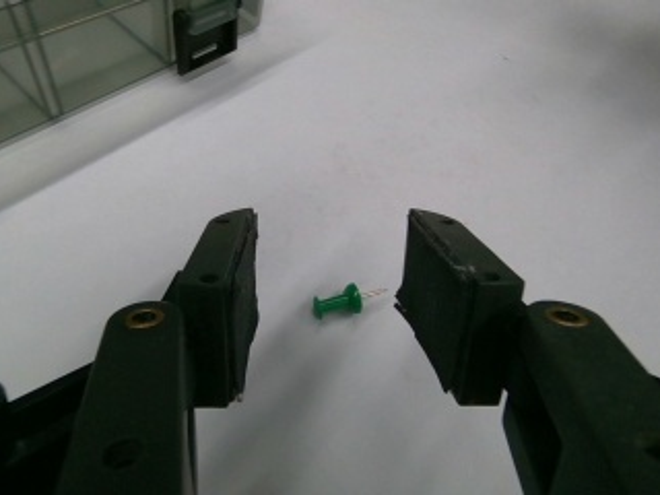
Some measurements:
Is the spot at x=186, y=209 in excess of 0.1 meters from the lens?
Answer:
yes
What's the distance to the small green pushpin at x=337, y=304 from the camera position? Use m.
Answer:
In this image, the depth of the small green pushpin at x=337, y=304 is roughly 0.129 meters.
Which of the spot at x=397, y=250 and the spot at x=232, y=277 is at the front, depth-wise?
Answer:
Of the spot at x=397, y=250 and the spot at x=232, y=277, nearest the camera position is the spot at x=232, y=277.
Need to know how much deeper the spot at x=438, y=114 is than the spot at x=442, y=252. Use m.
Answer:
How much farther the spot at x=438, y=114 is than the spot at x=442, y=252 from the camera: 0.107 meters.
